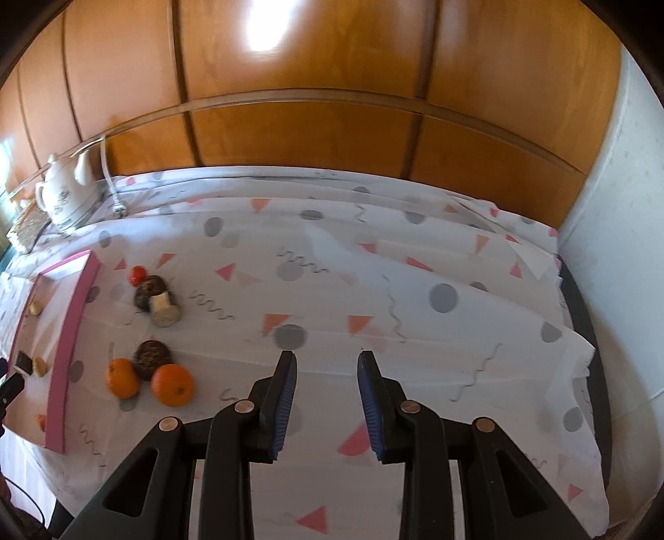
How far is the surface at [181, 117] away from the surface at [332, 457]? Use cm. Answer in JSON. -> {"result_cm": 54.3}
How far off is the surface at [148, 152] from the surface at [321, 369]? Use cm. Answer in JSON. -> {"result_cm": 53.6}
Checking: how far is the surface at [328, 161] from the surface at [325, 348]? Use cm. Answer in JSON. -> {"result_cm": 30.7}
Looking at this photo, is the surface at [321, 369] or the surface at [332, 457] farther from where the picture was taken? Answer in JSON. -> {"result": "surface at [321, 369]"}
